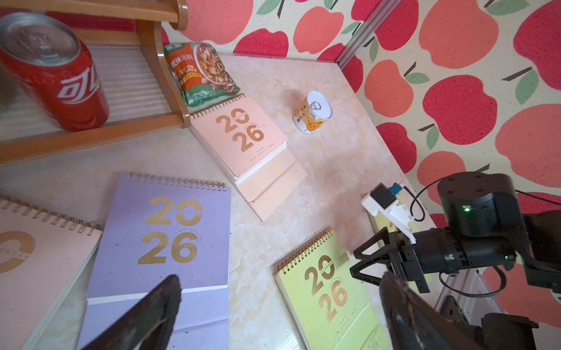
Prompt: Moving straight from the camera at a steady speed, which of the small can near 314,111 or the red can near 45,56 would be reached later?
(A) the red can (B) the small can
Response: (B)

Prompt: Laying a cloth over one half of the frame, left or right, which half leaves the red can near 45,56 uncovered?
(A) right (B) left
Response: (A)

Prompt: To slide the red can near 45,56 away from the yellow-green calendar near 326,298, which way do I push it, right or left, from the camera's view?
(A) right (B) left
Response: (B)

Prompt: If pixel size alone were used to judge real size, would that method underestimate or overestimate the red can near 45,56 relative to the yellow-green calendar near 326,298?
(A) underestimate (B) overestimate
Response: (B)

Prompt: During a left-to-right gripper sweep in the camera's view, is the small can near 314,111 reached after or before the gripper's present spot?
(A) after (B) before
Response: (A)

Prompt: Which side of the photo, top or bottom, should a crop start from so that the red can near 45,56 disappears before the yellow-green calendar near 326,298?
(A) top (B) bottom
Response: (A)

